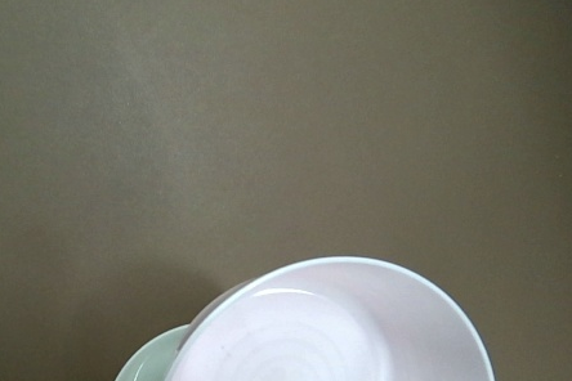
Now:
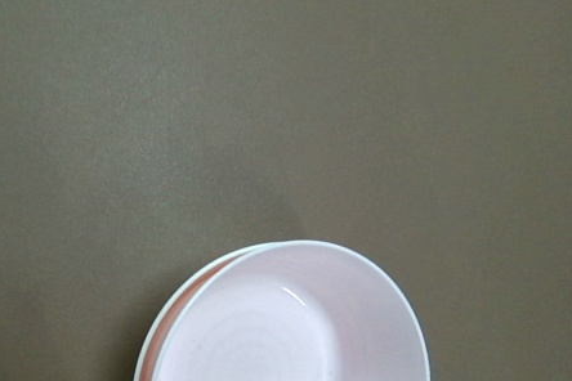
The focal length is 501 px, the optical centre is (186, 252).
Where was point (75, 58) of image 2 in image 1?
[30, 208]
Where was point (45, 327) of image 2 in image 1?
out of view
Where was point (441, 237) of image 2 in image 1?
hidden
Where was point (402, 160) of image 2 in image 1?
[289, 228]
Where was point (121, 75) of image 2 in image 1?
[65, 213]
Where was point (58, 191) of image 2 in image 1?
[36, 304]
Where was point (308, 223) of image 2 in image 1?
[220, 291]
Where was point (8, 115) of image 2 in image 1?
out of view
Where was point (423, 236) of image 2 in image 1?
hidden
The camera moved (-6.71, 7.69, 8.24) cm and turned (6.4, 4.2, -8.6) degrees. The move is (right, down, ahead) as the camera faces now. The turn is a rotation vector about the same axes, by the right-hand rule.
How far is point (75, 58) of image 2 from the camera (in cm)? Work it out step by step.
In image 1: (30, 208)
Lens distortion: small
Corrected for the turn = (30, 208) rotated by (-6.4, -4.2, 8.6) degrees = (-6, 237)
Parallax in y = 237 - 58 = 179 px
Pixels from centre = 237 - 252 = -15 px
Depth = (focal length · move down - pixels from centre · move ahead) / parallax = (501 · 7.69 - (-15) · 8.24) / 179 = (3852.69 - (-123.6)) / 179 = 3976.29 / 179 = 22.2 cm
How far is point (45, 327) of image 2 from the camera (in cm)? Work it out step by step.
In image 1: out of view, so can't triangulate
Depth ≈ 21.4 cm
